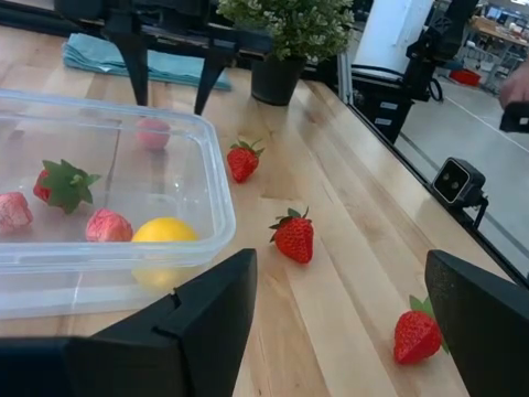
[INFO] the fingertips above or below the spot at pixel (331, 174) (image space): below
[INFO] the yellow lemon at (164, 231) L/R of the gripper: left
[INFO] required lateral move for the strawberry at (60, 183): left
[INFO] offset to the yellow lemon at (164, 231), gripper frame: left: 0.103m / down: 0.039m / forward: 0.108m
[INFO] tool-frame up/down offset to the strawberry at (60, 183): down: 0.022m
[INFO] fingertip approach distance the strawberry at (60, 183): 0.156m
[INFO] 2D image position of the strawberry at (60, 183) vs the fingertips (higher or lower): higher
